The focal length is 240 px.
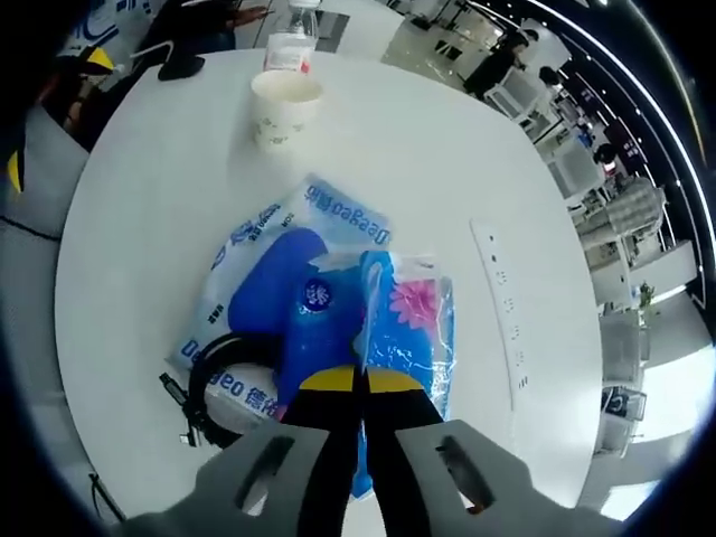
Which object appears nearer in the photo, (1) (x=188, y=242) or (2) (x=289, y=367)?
(2) (x=289, y=367)

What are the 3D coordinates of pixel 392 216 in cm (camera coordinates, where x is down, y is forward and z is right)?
(-5.3, 26.1, 3.5)

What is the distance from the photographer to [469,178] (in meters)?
0.35

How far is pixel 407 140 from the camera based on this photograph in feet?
1.06

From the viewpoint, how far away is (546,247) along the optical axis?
394 mm

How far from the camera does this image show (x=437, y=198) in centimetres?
30.0

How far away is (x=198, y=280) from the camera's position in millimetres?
169

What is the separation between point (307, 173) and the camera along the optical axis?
240 mm

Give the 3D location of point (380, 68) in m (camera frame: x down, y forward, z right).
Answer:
(-0.446, 0.404, 0.045)

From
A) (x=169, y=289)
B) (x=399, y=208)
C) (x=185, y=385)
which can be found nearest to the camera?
(x=185, y=385)

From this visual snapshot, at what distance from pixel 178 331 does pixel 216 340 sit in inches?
2.02

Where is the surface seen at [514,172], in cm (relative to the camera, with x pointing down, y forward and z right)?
(-21.4, 44.3, 35.9)

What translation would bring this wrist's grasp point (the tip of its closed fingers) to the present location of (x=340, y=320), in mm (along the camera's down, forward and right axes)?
(-24, 2, -23)

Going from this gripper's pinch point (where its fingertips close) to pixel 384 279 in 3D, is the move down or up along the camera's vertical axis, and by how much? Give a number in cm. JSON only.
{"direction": "up", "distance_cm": 4.7}

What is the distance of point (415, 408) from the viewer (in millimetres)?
71

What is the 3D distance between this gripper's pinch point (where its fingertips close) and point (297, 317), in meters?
0.06

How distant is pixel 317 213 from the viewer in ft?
0.71

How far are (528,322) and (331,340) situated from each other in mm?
331

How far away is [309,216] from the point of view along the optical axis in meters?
0.21

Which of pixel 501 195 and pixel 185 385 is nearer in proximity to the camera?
pixel 185 385

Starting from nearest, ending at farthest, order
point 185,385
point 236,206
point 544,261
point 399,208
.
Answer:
point 185,385 < point 236,206 < point 399,208 < point 544,261

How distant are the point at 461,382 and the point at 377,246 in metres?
0.18

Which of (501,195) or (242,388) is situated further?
(501,195)

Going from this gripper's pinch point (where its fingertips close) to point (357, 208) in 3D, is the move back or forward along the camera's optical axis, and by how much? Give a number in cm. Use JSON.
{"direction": "forward", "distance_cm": 8.5}

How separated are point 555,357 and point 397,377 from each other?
0.43 m

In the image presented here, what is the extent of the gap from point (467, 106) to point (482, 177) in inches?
11.76

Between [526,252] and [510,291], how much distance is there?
0.358 ft
